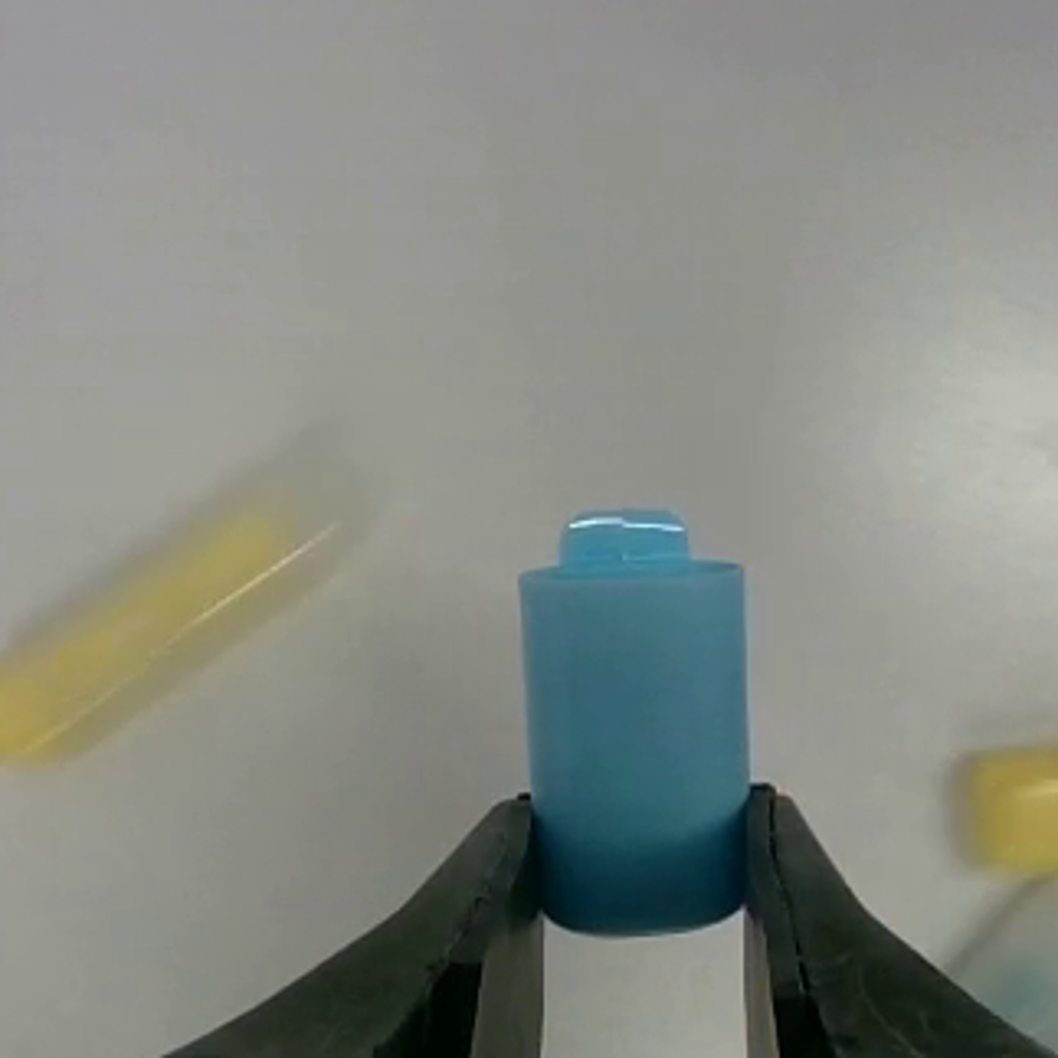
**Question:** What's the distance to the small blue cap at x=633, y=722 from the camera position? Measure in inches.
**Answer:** 5.1 in

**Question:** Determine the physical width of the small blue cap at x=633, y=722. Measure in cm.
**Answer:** 2.2 cm

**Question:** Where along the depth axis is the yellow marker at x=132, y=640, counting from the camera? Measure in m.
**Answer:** 0.245 m

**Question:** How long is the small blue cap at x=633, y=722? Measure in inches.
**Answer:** 1.7 in

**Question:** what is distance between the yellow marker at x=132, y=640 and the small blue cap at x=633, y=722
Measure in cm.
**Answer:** 15.3 cm

